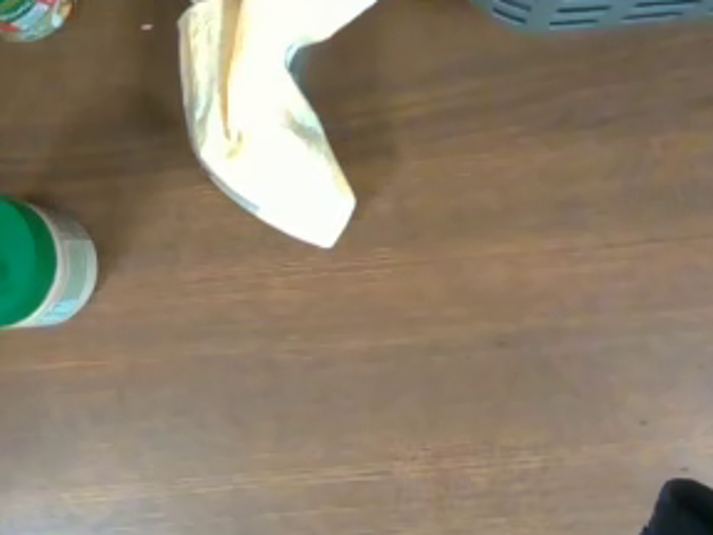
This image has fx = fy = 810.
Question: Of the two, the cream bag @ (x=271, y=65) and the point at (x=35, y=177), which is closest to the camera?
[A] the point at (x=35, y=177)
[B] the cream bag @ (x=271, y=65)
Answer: B

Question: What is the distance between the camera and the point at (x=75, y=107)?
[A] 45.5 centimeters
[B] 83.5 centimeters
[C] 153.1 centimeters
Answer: A

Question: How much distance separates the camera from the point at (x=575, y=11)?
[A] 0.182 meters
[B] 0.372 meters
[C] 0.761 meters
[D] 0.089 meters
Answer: B

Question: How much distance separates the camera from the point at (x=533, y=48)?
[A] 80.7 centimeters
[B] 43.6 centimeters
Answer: B

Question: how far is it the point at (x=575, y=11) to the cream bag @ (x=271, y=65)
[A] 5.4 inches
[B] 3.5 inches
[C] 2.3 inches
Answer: A

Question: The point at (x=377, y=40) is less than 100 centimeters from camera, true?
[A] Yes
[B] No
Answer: A

